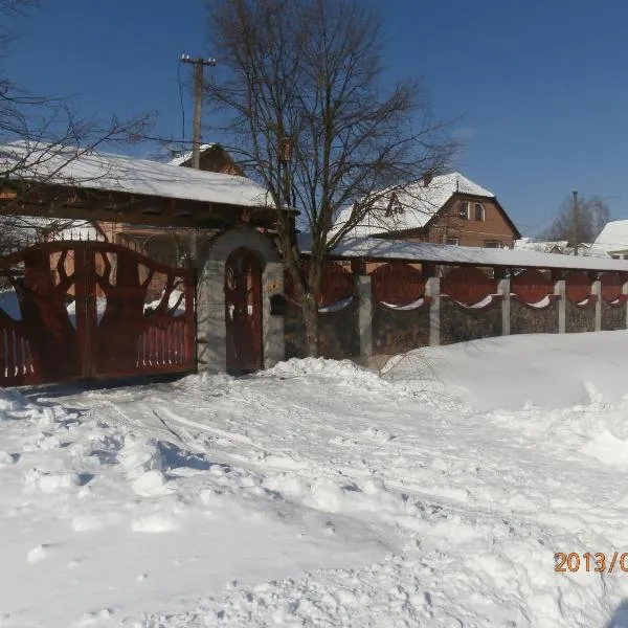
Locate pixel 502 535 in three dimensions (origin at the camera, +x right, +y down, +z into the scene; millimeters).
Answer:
(1105, 1295, 3469)

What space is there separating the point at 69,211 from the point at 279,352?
4.15 meters

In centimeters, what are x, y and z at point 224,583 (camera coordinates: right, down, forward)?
(-43, 130, 287)

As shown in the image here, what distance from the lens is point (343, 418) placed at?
7.04 meters

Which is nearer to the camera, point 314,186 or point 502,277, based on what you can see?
point 314,186

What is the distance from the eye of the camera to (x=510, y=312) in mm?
15898

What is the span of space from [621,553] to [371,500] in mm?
1481

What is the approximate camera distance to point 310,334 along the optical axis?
10.9m

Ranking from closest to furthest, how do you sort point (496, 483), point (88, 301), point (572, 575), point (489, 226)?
point (572, 575) < point (496, 483) < point (88, 301) < point (489, 226)

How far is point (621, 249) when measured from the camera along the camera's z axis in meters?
47.9

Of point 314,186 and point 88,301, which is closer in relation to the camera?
point 88,301

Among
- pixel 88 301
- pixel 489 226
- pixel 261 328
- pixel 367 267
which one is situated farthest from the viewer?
pixel 489 226

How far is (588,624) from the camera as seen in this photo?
273 cm

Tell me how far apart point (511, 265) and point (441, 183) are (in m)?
3.94

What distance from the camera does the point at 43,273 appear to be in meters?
8.29

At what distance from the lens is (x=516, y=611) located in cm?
278

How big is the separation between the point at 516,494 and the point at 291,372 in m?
5.93

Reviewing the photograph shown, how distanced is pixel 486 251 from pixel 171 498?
14.6m

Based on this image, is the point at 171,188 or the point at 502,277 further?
the point at 502,277

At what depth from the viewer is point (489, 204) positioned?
39.5 metres

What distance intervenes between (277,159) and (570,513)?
332 inches

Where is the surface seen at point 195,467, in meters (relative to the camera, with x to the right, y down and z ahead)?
(-0.92, 1.19, 4.61)

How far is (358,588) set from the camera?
114 inches
